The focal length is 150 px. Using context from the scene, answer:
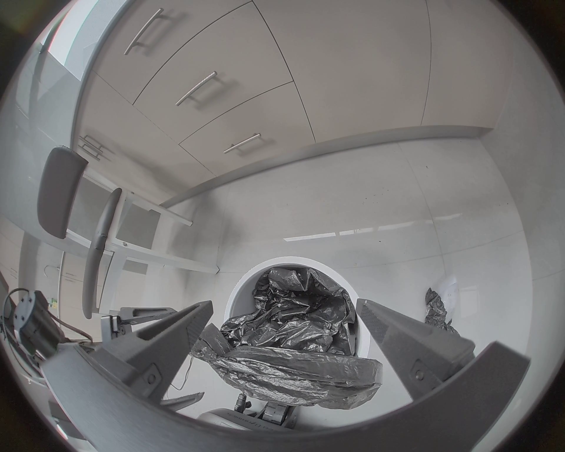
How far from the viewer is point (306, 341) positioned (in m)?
0.177

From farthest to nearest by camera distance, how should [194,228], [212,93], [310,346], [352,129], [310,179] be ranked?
[194,228] → [310,179] → [352,129] → [212,93] → [310,346]

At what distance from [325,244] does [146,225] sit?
1256 millimetres

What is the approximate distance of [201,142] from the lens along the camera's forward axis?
465 mm

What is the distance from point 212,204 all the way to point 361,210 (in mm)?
705

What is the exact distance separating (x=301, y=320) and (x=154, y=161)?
79.0cm

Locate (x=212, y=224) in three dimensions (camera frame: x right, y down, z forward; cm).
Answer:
(-34.8, -1.2, 71.5)

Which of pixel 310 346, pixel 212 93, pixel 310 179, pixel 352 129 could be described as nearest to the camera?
pixel 310 346

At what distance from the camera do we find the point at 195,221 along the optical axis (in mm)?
784

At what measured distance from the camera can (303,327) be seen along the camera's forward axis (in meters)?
0.192

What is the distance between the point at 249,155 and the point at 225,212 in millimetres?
296

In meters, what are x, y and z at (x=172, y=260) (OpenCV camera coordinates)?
(-0.348, 0.109, 0.415)

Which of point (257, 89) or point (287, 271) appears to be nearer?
point (287, 271)

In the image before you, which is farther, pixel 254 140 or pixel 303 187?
pixel 303 187

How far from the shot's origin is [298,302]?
0.212 metres

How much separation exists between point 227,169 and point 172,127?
0.898 feet

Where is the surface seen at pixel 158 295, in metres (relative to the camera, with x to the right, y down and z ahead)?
(-0.762, 0.423, 0.722)

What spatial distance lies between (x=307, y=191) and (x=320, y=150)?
186 millimetres

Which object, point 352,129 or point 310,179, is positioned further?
point 310,179

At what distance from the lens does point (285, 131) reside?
445mm

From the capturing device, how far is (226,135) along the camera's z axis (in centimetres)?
45.1

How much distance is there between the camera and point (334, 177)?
534 millimetres

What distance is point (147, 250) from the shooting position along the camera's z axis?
1.149 feet
